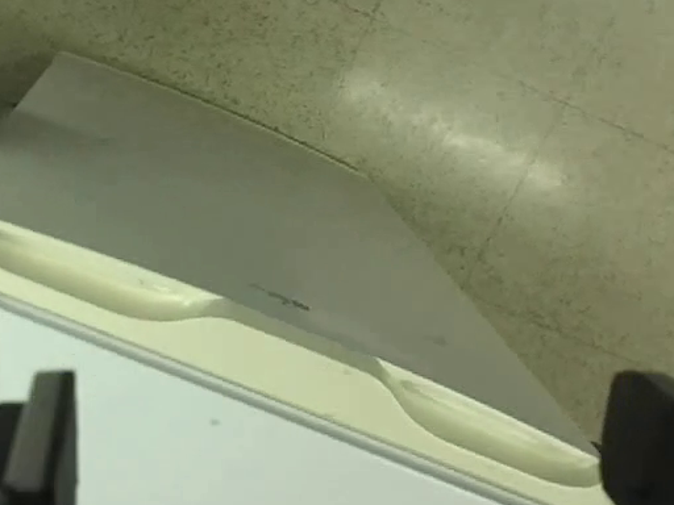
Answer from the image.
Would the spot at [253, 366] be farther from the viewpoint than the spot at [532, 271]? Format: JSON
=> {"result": false}
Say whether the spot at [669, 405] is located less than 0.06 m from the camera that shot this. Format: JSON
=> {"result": false}
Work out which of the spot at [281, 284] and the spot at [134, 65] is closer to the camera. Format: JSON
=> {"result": "spot at [281, 284]"}
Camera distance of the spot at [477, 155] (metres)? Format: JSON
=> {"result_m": 1.55}
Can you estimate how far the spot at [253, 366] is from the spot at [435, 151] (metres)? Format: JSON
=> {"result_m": 0.98}
